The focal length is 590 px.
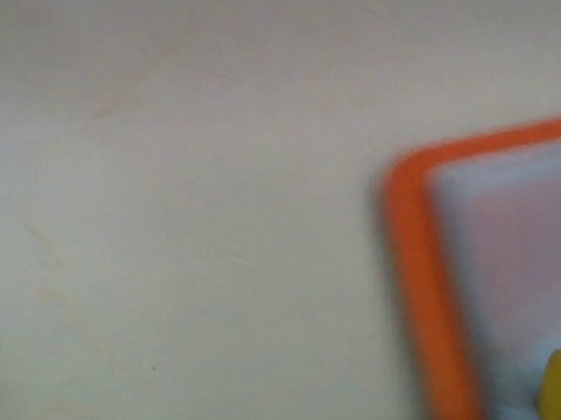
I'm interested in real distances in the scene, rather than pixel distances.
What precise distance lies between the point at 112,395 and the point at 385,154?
0.067m

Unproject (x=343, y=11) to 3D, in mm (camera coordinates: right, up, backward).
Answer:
(12, 38, -111)

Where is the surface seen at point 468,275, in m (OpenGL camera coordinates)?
(0.034, -0.012, -0.112)

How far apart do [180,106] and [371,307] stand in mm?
51

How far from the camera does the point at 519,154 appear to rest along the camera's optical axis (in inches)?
4.48

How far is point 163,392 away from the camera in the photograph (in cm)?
10.8

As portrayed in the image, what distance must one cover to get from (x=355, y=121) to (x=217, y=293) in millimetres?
41

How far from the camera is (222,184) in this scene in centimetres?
10.9

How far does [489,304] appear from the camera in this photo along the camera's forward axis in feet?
0.368

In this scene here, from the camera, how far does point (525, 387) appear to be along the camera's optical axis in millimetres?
112

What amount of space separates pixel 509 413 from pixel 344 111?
62 mm

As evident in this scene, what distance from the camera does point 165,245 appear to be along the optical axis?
10.8 centimetres

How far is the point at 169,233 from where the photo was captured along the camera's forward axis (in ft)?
0.354

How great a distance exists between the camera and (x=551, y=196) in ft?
0.375

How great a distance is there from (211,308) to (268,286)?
0.011m

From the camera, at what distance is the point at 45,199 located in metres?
0.106

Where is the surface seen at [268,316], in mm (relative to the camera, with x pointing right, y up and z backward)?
(-2, -19, -109)

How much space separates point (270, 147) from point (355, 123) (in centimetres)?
1.7
